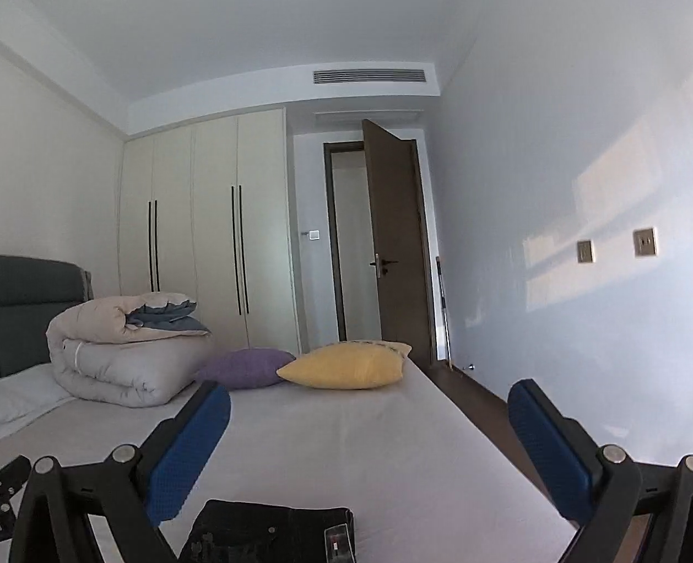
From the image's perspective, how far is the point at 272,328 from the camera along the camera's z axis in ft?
9.18

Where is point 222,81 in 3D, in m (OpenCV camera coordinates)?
(-1.162, -1.818, 2.544)

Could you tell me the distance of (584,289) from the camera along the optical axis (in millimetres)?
1164

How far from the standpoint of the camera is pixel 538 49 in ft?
3.69

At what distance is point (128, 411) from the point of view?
38.95 inches

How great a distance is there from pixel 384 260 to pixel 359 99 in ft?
4.76

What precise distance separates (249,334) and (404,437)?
224.8 centimetres

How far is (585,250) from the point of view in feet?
3.73

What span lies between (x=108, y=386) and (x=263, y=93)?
2562mm

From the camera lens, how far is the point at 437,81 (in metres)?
2.57

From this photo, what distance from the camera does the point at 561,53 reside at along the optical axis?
99.0cm

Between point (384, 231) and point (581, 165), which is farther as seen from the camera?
point (384, 231)

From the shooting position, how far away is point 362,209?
332.2cm

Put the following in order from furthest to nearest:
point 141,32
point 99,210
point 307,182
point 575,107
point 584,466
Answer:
point 307,182
point 99,210
point 141,32
point 575,107
point 584,466

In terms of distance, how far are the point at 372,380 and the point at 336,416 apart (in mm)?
199

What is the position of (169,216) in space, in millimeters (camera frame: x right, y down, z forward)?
(-1583, -569, 2686)

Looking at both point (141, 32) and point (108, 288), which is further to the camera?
point (108, 288)
